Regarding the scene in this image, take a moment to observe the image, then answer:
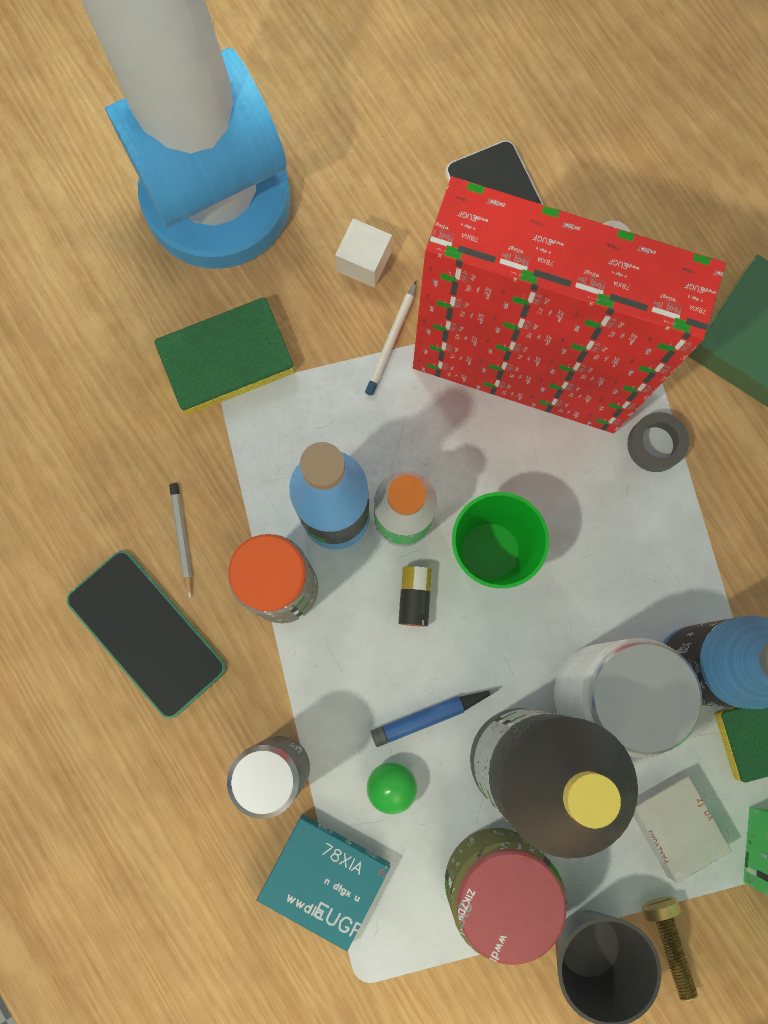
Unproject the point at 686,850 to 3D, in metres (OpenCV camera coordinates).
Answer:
(0.248, 0.277, 0.863)

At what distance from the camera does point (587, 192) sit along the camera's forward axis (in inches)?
38.86

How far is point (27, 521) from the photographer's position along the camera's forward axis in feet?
3.07

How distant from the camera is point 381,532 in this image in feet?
2.97

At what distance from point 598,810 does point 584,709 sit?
0.617 feet

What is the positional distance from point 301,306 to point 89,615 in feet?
1.10

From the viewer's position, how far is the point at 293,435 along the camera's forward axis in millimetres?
949

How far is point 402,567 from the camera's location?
0.92 metres

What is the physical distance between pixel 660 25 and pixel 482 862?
31.08 inches

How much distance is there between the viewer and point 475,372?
90.9 cm

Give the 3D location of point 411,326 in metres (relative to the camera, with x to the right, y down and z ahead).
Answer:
(0.025, -0.170, 0.966)

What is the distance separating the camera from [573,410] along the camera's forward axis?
922 mm

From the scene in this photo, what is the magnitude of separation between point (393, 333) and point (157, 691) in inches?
14.94

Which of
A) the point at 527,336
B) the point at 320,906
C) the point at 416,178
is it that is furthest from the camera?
the point at 416,178

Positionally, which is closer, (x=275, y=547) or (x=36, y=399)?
(x=275, y=547)

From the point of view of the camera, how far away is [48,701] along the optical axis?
911mm

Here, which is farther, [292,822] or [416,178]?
[416,178]

